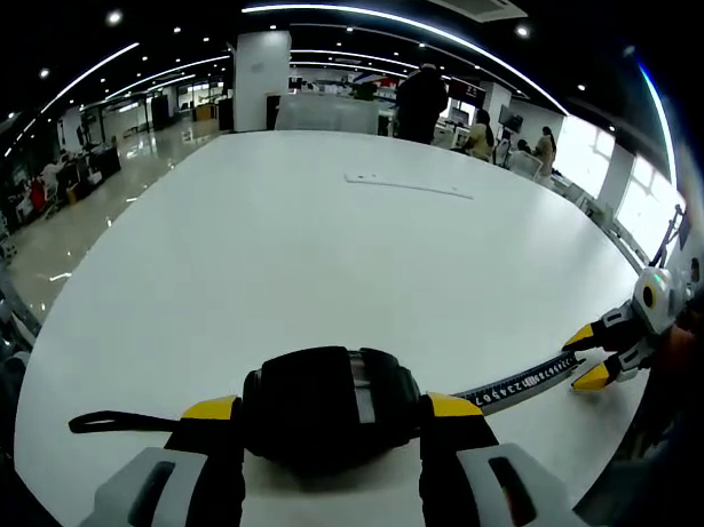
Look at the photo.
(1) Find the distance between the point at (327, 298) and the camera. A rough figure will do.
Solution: That's 0.22 m.
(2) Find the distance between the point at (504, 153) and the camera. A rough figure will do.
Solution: That's 2.80 m.
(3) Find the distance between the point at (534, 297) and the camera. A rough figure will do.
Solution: That's 0.26 m.
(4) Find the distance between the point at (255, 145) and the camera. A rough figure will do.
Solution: That's 0.62 m.
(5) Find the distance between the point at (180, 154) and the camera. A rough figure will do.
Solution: That's 2.93 m.
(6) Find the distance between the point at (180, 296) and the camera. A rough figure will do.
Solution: That's 0.19 m.
